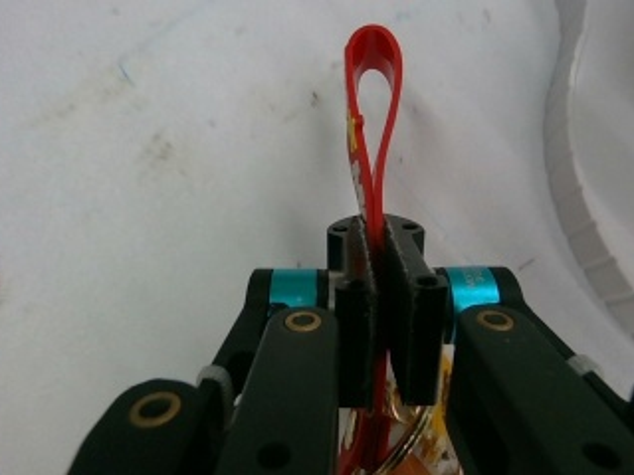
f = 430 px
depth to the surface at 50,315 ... 14 centimetres.
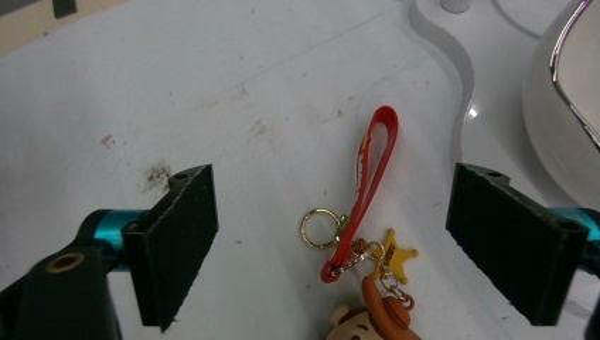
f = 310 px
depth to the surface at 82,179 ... 21 centimetres.
